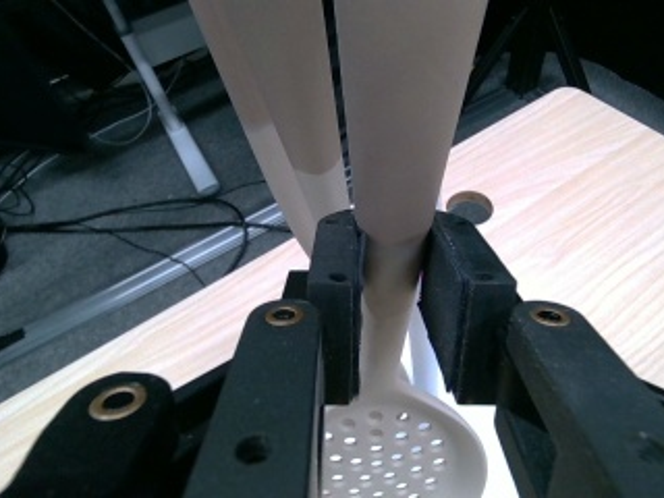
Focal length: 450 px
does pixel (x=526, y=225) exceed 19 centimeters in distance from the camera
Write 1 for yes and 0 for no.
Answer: 1
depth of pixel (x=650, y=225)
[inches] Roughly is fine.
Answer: 17 inches.
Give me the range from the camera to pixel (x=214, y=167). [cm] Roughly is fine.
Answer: 156 centimeters.
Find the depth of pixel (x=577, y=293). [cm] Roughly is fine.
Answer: 41 centimeters.
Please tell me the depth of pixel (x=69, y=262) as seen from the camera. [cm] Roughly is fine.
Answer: 140 centimeters.
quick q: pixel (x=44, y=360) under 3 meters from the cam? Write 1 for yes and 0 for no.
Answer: 1
